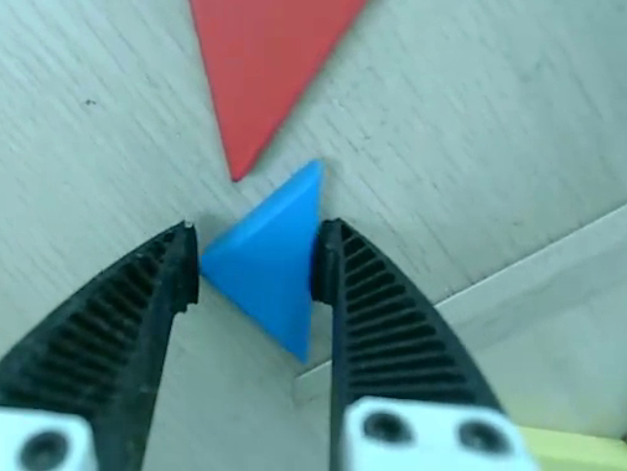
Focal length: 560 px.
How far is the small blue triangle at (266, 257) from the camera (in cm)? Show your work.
Real size ≈ 2.3 cm
Edge pixels: (203, 252), (312, 261)
Size in the image = √((312 - 203)² + (261 - 252)²) = 109 px
Depth = focal length · real size / size in the image = 560 · 2.3 / 109 = 11.8 cm
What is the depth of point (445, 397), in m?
0.082
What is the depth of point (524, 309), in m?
0.128
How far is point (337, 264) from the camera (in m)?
0.110
